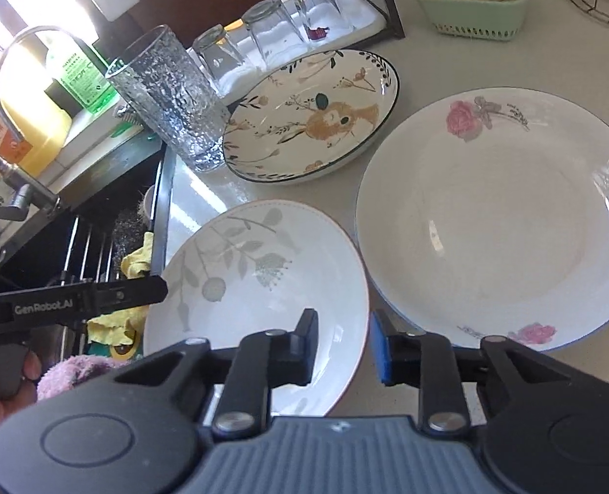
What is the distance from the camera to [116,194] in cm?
51.3

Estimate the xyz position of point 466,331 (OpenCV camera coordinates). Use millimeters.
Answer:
(88, 48, 180)

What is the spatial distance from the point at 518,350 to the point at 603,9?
48.2 cm

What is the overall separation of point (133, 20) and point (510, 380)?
49.0cm

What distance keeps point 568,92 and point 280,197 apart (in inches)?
11.12

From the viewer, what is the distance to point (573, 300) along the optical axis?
165 millimetres

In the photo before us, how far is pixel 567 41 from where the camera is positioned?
259 mm

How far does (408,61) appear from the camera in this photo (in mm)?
336

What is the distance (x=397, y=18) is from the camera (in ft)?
1.112

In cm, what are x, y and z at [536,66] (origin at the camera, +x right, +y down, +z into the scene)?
(22.1, -17.4, 26.3)

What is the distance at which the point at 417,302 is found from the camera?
200 mm

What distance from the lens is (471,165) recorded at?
0.796 feet

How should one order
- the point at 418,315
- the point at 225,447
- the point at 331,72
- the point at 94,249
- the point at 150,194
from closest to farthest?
the point at 225,447 < the point at 418,315 < the point at 331,72 < the point at 150,194 < the point at 94,249

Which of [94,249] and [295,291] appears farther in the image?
[94,249]

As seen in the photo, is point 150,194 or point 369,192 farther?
point 150,194

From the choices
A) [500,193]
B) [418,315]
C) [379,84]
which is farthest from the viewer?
[379,84]

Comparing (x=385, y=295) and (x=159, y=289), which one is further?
(x=159, y=289)

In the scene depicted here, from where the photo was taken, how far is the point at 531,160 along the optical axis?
221 millimetres

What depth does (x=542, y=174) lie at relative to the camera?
0.214 m

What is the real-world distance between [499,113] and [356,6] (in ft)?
0.917

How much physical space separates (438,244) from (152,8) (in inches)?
16.54

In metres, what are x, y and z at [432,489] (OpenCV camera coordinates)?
(0.016, 0.034, 0.039)

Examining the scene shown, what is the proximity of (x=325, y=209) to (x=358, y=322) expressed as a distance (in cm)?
11.2
